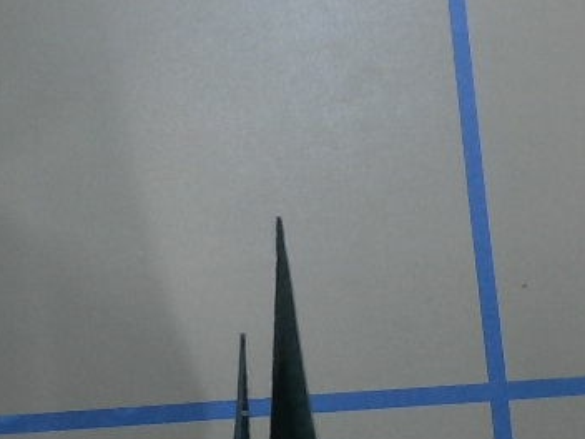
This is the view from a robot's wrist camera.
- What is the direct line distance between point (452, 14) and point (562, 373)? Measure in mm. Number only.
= 212
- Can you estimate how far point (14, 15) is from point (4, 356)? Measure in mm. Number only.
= 193
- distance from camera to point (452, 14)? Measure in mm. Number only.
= 465
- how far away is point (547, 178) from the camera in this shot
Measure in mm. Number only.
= 453
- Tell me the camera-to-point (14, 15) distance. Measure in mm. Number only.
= 430
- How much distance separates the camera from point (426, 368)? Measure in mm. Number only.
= 421
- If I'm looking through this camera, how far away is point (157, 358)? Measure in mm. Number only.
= 402
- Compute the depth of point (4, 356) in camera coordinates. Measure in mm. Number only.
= 391
